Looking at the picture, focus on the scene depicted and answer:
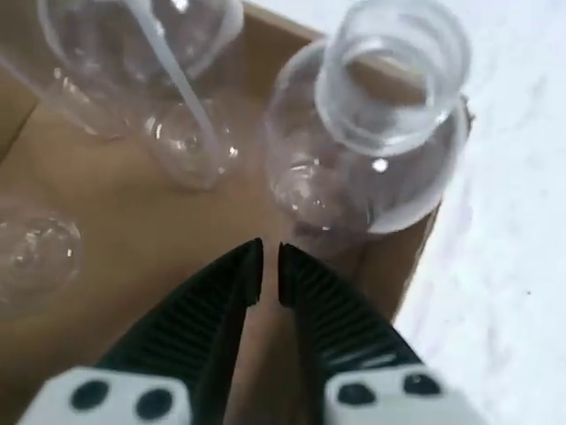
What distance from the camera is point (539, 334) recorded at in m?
0.16

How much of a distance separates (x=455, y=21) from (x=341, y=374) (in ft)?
0.60

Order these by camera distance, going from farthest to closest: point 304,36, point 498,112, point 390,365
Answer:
point 498,112, point 304,36, point 390,365

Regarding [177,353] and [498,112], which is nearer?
[177,353]

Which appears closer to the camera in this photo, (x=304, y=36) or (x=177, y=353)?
(x=177, y=353)

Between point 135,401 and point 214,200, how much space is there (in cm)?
11.2

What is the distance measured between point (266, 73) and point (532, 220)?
0.429 ft

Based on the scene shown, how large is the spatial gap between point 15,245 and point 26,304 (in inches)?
0.99

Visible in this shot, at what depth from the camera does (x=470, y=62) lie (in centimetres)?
19.2

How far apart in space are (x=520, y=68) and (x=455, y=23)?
0.127ft

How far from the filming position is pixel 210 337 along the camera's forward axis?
9.4cm

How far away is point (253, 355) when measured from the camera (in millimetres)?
159

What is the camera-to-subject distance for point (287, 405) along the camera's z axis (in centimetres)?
15.5

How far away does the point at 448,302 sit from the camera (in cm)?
16.5

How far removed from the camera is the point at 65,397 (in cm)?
7.2

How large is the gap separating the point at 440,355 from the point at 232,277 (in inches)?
3.73

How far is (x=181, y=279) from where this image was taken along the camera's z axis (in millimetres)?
168

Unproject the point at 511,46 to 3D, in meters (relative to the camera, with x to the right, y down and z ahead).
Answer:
(0.109, -0.082, 0.198)

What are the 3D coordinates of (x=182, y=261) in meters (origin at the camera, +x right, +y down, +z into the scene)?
(-0.047, 0.021, 0.170)

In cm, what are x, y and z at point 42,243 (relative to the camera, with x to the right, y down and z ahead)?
(-10.6, 1.3, 17.1)

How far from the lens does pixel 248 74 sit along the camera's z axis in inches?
6.61

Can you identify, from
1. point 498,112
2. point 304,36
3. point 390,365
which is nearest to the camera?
point 390,365

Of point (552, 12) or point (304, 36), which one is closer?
point (304, 36)
